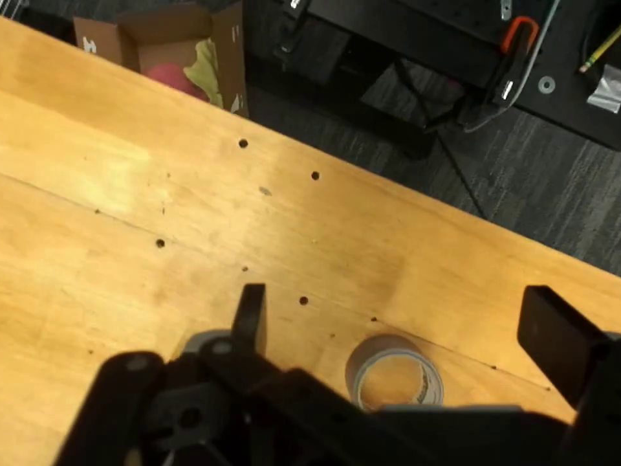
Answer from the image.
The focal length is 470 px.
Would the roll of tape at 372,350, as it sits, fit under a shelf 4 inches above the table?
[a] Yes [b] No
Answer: [a]
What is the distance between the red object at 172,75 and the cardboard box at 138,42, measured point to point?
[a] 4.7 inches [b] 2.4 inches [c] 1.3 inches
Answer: [a]
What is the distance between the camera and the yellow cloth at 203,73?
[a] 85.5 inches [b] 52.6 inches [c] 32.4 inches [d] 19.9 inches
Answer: [b]
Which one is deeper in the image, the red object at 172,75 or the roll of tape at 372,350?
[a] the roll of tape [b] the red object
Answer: [b]
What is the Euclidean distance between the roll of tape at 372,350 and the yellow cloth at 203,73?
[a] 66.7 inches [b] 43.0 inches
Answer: [b]
